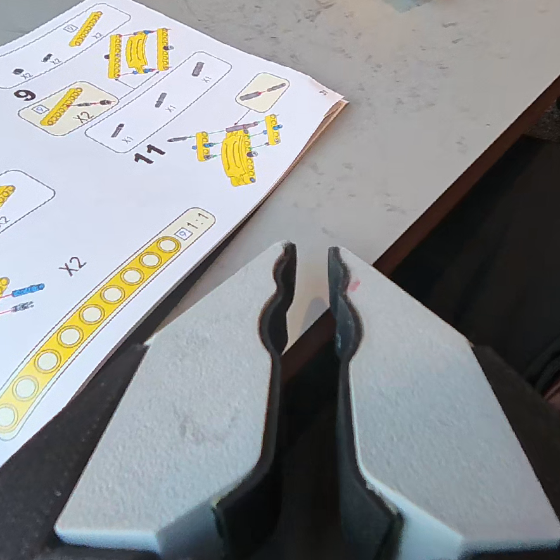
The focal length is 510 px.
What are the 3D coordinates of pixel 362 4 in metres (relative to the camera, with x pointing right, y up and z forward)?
(0.044, 0.139, 0.263)

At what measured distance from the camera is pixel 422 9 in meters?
0.266

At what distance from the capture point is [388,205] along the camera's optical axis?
19.1cm

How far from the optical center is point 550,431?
2.94 inches

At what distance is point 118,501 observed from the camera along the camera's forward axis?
0.224ft

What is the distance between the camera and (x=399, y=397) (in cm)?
8.2

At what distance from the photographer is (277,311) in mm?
107

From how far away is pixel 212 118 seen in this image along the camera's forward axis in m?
0.206

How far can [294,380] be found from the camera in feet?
0.535

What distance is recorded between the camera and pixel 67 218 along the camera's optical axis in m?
0.164
